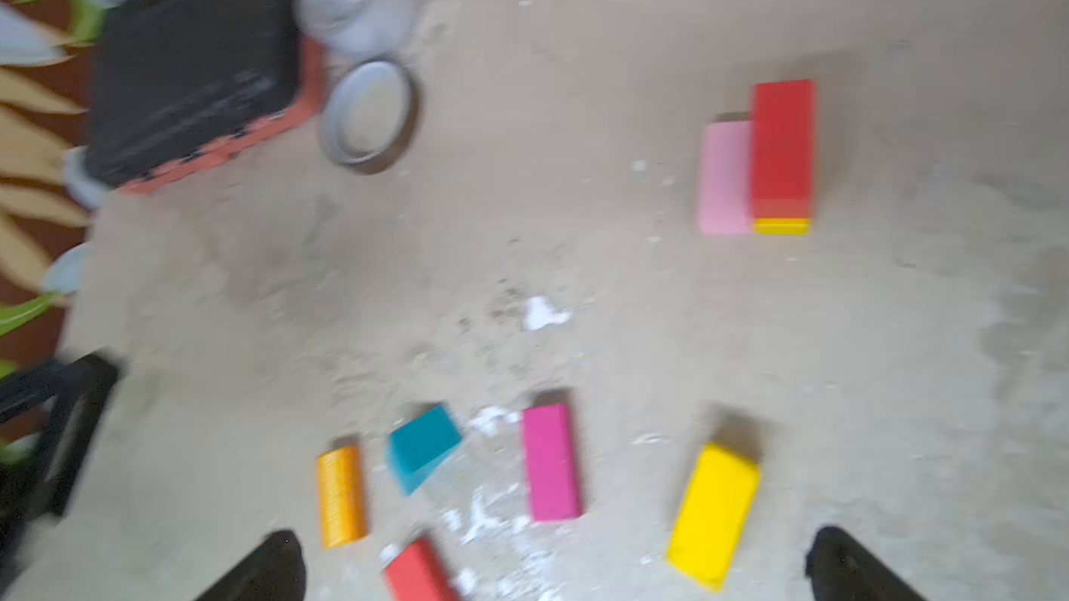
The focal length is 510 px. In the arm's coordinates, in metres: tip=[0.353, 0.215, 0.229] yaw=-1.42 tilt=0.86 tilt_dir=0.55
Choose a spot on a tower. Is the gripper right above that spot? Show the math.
Tower: at (781, 157)
Going straight down, the gripper lands at: (700, 483)
Error right in the picture: about 0.056 m
Error up in the picture: about 0.147 m
Picture right, in the arm's axes = (cos(yaw), sin(yaw)) = (cos(-1.42), sin(-1.42)) = (0.150, -0.989)
Picture up, in the arm's axes = (-sin(yaw), cos(yaw)) = (0.989, 0.150)
Move = error right * picture right + error up * picture up = 0.056 * (0.150, -0.989) + 0.147 * (0.989, 0.150) = (0.154, -0.033) m
Target = tip + move = (0.353, 0.215) + (0.154, -0.033) = (0.507, 0.182) m
Length of the move = sqrt(0.154^2 + (-0.033)^2) = 0.157 m
Lined up (within 0.02 m)? 0.157 >= 0.02, so no
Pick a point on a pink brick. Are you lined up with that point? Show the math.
Pink brick: at (723, 177)
Going straight down, the gripper lands at: (700, 483)
Error right in the picture: about 0.025 m
Error up in the picture: about 0.156 m
Picture right, in the arm's axes = (cos(yaw), sin(yaw)) = (cos(-1.42), sin(-1.42)) = (0.150, -0.989)
Picture up, in the arm's axes = (-sin(yaw), cos(yaw)) = (0.989, 0.150)
Move = error right * picture right + error up * picture up = 0.025 * (0.150, -0.989) + 0.156 * (0.989, 0.150) = (0.158, -0.001) m
Target = tip + move = (0.353, 0.215) + (0.158, -0.001) = (0.511, 0.214) m
Length of the move = sqrt(0.158^2 + (-0.001)^2) = 0.158 m
Lined up (within 0.02 m)? 0.158 >= 0.02, so no
